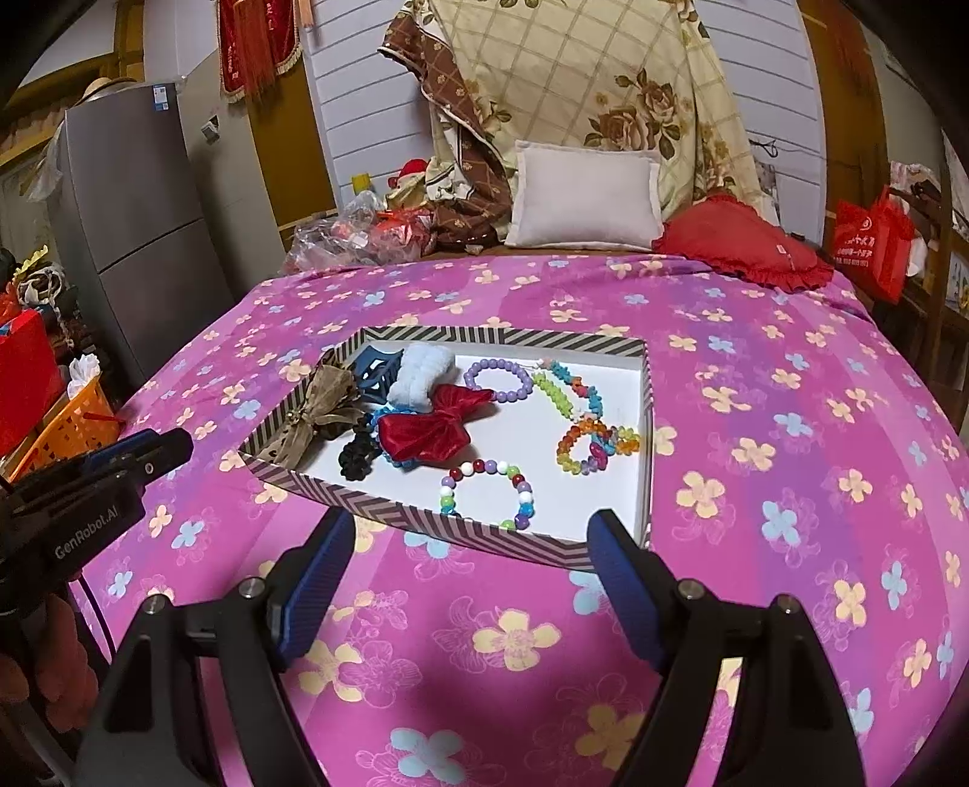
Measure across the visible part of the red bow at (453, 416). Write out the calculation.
Real span ≈ 10.0 cm
Opposite edges: (387, 453), (491, 396)
Span in the image = √((491 − 387)² + (453 − 396)²) = 119 px
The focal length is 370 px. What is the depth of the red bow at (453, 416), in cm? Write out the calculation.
Distance from the camera = focal length × real span / span in the image = 370 × 10.0 / 119 = 31.1 cm
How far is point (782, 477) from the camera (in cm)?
21.3
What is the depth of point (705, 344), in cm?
36.8
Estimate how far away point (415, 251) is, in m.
0.853
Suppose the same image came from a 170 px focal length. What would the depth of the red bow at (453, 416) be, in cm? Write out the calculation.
Distance from the camera = focal length × real span / span in the image = 170 × 10.0 / 119 = 14.3 cm
